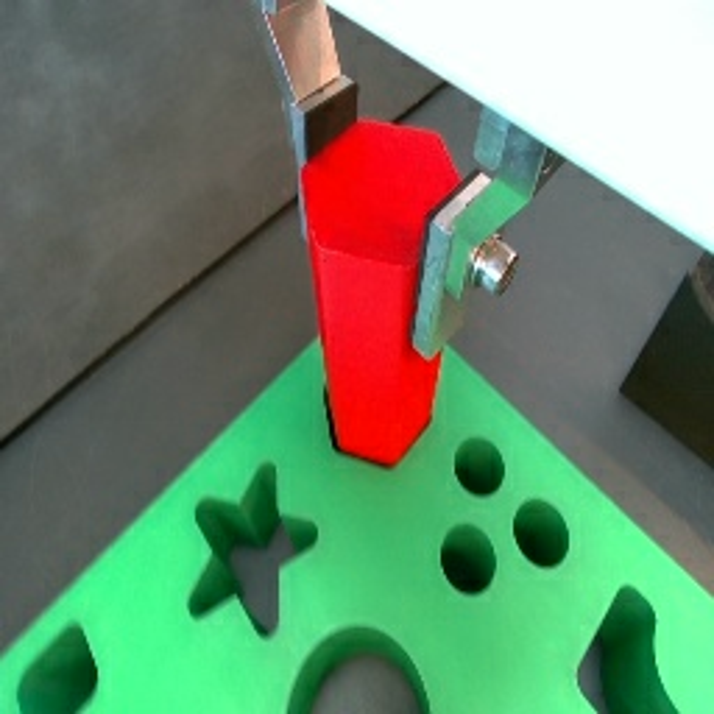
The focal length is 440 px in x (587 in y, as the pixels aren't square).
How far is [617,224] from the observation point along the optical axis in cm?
31.9

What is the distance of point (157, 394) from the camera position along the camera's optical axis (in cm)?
28.1

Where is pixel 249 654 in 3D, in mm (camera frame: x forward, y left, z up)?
(163, 37, -83)

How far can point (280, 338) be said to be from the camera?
29.3cm

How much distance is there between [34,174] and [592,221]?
0.379 meters

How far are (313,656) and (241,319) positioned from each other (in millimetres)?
184

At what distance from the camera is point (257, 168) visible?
13.05 inches

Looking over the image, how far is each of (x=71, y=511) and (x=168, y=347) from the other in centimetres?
9.4

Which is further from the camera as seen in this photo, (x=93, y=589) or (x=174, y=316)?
(x=174, y=316)

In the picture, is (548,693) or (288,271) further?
(288,271)

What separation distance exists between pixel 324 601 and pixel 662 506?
18.0cm

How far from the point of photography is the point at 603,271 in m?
0.299

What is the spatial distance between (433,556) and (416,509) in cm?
1.6

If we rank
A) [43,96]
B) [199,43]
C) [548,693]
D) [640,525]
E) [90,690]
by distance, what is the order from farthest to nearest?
[199,43]
[43,96]
[640,525]
[90,690]
[548,693]

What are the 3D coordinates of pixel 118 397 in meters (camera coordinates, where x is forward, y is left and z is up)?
(0.282, 0.149, -0.018)

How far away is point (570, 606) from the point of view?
16.2 centimetres

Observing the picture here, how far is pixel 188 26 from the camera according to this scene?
0.987ft

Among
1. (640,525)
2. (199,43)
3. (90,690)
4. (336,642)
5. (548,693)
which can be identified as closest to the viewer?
(548,693)

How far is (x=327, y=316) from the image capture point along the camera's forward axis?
0.141m

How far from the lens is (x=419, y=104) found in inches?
16.20

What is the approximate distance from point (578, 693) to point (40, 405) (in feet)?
1.013

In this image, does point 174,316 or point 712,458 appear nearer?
point 712,458

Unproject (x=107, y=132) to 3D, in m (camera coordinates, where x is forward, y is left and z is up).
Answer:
(0.282, 0.157, 0.112)
